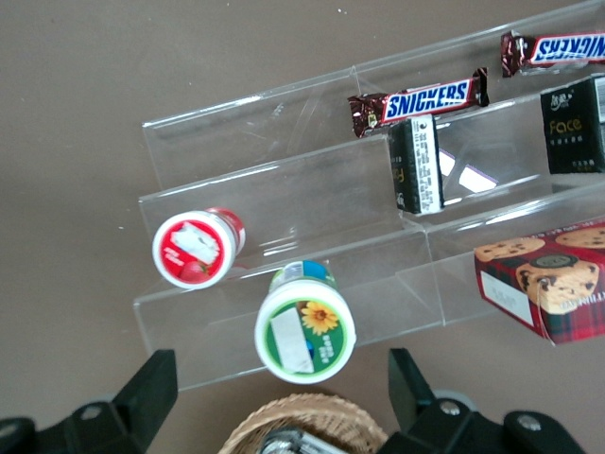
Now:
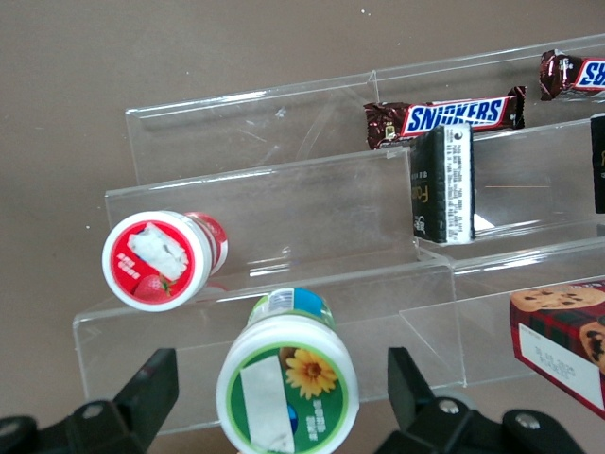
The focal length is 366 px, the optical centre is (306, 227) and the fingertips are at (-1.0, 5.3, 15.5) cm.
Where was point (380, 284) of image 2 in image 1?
[370, 251]
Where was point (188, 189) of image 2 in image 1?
[207, 189]
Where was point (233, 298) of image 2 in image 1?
[255, 274]
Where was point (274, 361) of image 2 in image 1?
[293, 312]
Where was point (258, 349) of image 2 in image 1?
[280, 305]
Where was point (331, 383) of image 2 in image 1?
[334, 323]
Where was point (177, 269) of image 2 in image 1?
[211, 255]
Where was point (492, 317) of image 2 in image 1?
[463, 269]
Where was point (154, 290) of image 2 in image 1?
[195, 273]
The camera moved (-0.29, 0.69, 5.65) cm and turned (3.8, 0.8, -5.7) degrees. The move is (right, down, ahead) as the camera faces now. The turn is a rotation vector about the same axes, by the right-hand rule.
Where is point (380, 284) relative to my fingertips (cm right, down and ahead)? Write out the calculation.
Same point in image 1: (370, 251)
Lens distortion: small
With the camera's turn undone = (370, 251) rotated by (-3.8, -0.8, 5.7) degrees = (361, 281)
Disparity in x = 361 - 380 = -19 px
Pixels from centre = 361 - 306 = 55 px
Depth = (focal length · move right - pixels from centre · move ahead) / disparity = (366 · (-0.29) - 55 · 5.65) / (-19) = (-106.14 - 310.75) / (-19) = -416.89 / (-19) = 21.9 cm
Right of the camera = (x - centre x) · depth / focal length = (380 - 306) · 21.9 / 366 = 4.4 cm
Down from the camera = (y - centre y) · depth / focal length = (284 - 227) · 21.9 / 366 = 3.4 cm
Offset = (right, down, depth) - fingertips = (4.4, 3.4, 21.9) - (-1.0, 5.3, 15.5) = (5.4, -1.9, 6.4) cm
Would the fingertips close on that exact spot? no
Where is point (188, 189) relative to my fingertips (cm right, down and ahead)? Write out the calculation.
Same point in image 1: (207, 189)
Lens distortion: small
With the camera's turn undone = (207, 189) rotated by (-3.8, -0.8, 5.7) degrees = (205, 203)
Disparity in x = 205 - 188 = 17 px
Pixels from centre = 205 - 306 = -101 px
Depth = (focal length · move right - pixels from centre · move ahead) / disparity = (366 · (-0.29) - (-101) · 5.65) / 17 = (-106.14 - (-570.65)) / 17 = 464.51 / 17 = 27.3 cm
Right of the camera = (x - centre x) · depth / focal length = (188 - 306) · 27.3 / 366 = -8.8 cm
Down from the camera = (y - centre y) · depth / focal length = (189 - 227) · 27.3 / 366 = -2.8 cm
Offset = (right, down, depth) - fingertips = (-8.8, -2.8, 27.3) - (-1.0, 5.3, 15.5) = (-7.8, -8.1, 11.8) cm
Would the fingertips close on that exact spot? no
